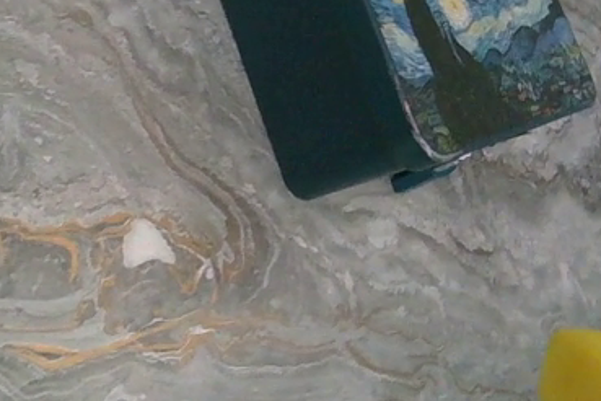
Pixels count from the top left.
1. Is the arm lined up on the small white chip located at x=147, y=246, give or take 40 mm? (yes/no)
no
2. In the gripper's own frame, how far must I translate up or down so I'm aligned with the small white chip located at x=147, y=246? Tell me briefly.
You'd move 70 mm down.
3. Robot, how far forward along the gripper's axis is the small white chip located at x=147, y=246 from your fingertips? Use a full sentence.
The approach depth from the fingertips to the small white chip located at x=147, y=246 is about 124 mm.
